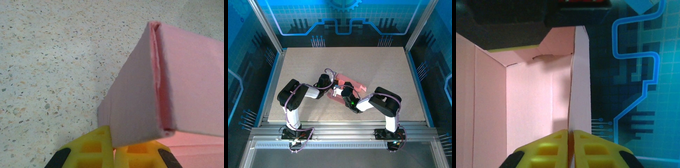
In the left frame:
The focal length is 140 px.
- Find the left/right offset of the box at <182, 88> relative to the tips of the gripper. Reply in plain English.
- The left/right gap between the gripper fingers and the box at <182, 88> measures 19 millimeters right.
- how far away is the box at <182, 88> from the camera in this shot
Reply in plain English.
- From the lens, the box at <182, 88> is about 38 millimeters away.
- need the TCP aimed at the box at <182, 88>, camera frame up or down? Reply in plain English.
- To line up on the box at <182, 88>, the camera view shows the gripper should go up.
